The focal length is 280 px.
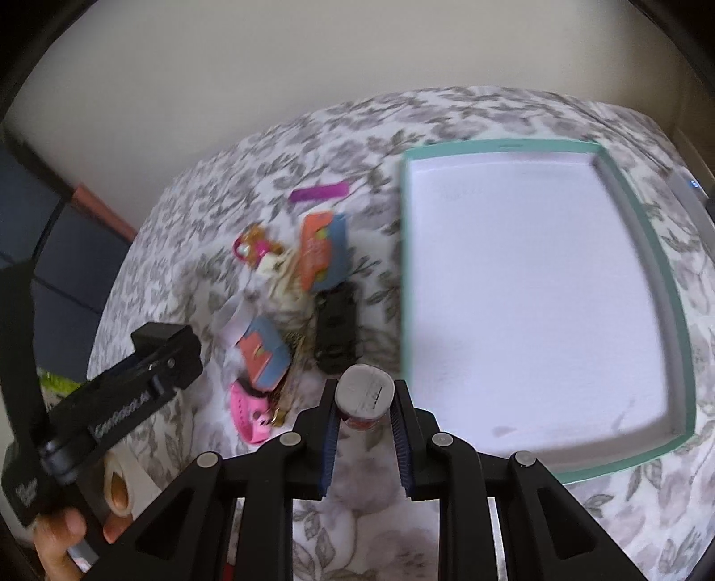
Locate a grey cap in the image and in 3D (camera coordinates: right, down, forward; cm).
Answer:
(365,396), at (0.1, 3.1, 10.3)

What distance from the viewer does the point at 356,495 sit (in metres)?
0.172

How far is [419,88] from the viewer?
0.345 meters

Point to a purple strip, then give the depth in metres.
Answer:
(320, 193), 0.297 metres

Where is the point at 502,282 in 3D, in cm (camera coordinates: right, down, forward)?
(10.6, -2.5, 19.1)

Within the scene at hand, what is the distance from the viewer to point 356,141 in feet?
1.083

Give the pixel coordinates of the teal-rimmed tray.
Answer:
(679, 358)

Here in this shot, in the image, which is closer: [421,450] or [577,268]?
[421,450]

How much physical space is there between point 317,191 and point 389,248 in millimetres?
129

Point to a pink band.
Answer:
[248, 414]

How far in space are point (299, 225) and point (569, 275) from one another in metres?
0.277

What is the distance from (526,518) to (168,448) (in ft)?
1.214

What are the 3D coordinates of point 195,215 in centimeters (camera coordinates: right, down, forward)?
(-32.5, -19.5, 43.9)

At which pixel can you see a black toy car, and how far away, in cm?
(335,331), 20.3 cm

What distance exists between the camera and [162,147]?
0.556m

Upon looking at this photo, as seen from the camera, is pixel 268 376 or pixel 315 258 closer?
pixel 268 376

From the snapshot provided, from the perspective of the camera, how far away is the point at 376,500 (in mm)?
166

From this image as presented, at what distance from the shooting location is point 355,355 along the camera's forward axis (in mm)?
196

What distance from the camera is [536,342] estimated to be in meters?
0.166

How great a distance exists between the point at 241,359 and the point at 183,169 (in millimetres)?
784

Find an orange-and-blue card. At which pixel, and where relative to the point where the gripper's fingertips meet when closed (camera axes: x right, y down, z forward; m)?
(324,253), offset (-0.032, -0.087, 0.090)

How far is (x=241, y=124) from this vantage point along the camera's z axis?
48.5 centimetres

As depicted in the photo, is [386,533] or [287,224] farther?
[287,224]
